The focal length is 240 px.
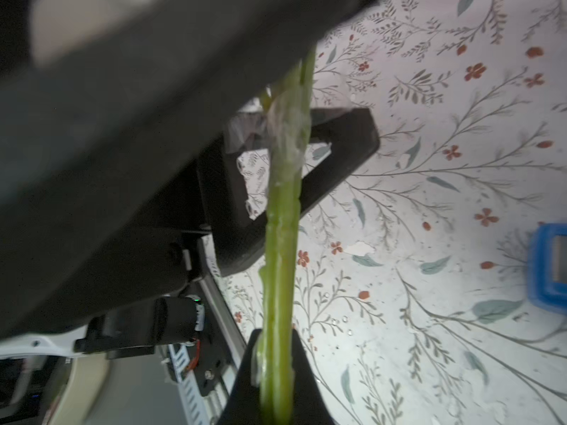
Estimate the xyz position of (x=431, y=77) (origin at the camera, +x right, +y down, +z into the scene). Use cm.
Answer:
(15.9, -13.6, 26.0)

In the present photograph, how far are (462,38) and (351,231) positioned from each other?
8.61 inches

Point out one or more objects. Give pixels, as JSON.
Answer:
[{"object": "stems", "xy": [281, 239]}]

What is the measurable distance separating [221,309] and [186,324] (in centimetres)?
5.2

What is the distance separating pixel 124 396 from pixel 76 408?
0.142 meters

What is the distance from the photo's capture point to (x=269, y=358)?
63mm

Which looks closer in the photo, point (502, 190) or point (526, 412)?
point (526, 412)

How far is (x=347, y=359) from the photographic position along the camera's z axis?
23.7cm

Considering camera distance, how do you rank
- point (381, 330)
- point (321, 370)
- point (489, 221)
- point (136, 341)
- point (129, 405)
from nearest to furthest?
point (489, 221) < point (381, 330) < point (321, 370) < point (136, 341) < point (129, 405)

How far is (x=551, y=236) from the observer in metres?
0.151

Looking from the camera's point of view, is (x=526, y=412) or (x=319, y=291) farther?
(x=319, y=291)

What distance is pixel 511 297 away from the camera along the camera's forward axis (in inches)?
7.11

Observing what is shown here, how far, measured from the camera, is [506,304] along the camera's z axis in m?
0.181

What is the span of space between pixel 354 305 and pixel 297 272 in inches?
3.07

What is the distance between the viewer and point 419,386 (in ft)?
0.653

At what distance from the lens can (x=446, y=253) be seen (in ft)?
0.694

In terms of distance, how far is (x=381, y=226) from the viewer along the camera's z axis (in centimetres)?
25.1

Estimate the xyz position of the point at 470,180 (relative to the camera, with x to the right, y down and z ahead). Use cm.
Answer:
(16.4, -2.6, 21.4)
